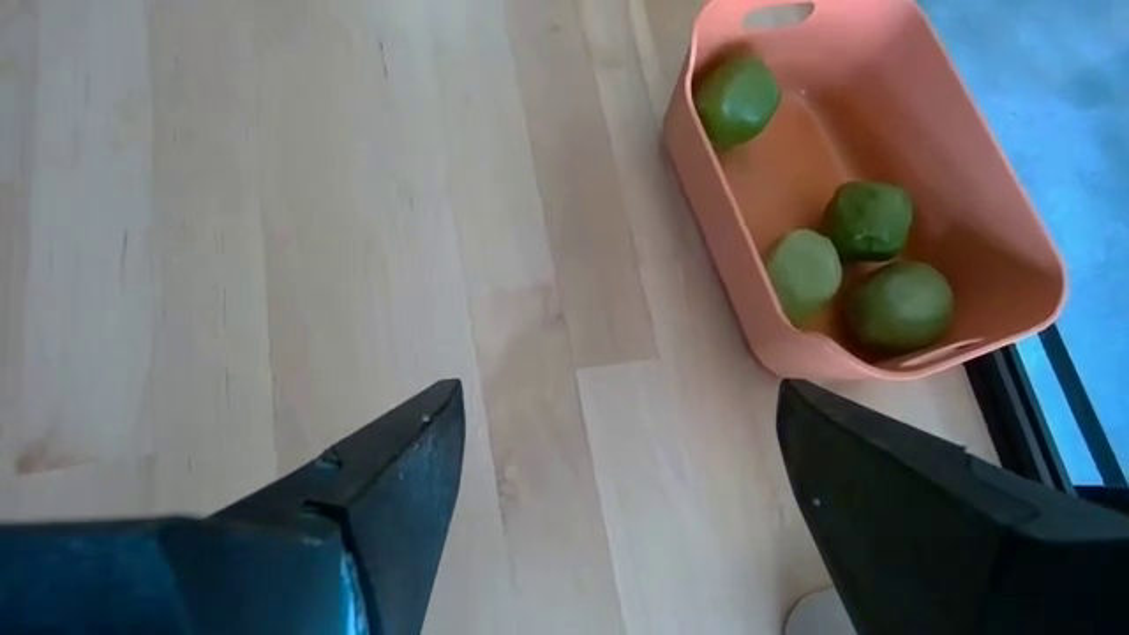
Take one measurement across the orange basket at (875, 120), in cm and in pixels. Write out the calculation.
Physical size ≈ 15.2 cm
Edges: (705, 237), (984, 120)
Size in pixels = √((984 - 705)² + (237 - 120)²) = 303 px
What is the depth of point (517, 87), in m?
0.329
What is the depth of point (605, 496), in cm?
27.0
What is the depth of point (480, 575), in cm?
24.8
